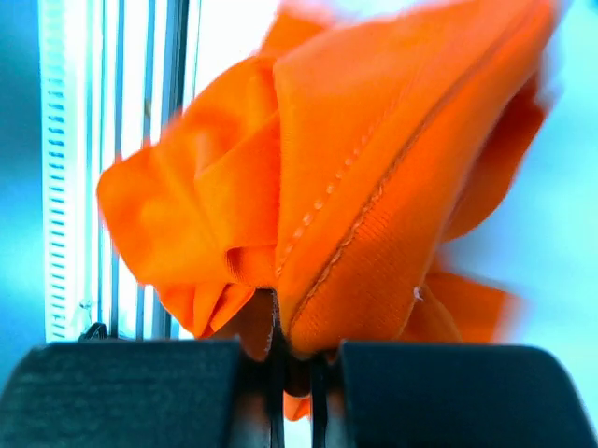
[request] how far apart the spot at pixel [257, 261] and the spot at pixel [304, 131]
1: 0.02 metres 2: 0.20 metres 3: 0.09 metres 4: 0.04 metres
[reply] 4
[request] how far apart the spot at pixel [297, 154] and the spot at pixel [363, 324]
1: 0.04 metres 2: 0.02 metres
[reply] 1
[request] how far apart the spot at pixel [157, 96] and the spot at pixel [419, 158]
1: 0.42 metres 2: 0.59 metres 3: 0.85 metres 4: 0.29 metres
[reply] 4
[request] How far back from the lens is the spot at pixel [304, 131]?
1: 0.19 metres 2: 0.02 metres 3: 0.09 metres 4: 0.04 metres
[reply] 3
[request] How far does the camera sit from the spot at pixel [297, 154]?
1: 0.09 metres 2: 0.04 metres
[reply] 1
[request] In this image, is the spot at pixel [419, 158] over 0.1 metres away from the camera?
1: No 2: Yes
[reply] 1
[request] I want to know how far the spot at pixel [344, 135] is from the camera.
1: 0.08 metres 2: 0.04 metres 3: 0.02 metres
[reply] 1
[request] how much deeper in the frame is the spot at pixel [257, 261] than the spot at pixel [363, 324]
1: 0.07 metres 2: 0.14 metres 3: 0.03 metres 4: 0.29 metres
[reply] 3
